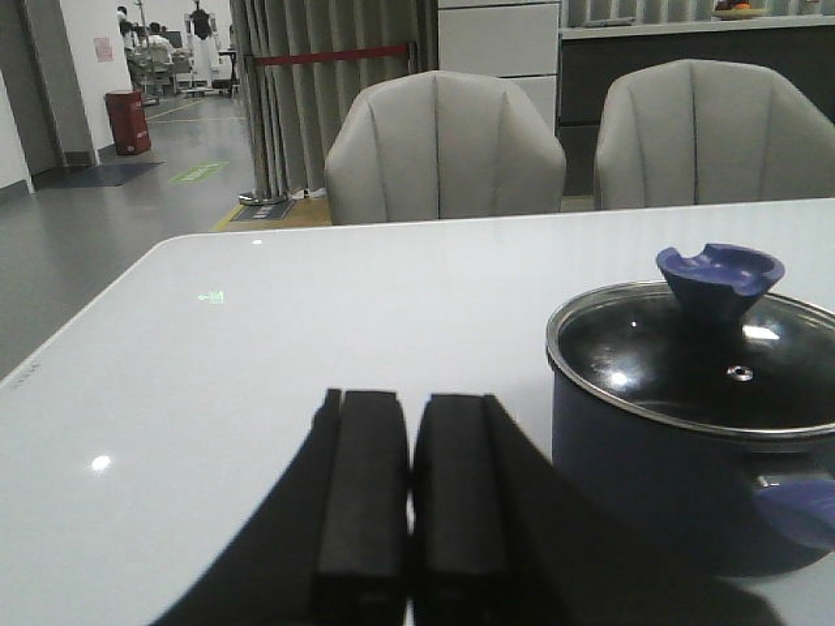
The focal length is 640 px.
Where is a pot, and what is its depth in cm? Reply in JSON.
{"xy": [718, 463], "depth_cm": 28.2}
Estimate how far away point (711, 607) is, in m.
0.061
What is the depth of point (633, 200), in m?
1.242
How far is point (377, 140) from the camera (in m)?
1.259
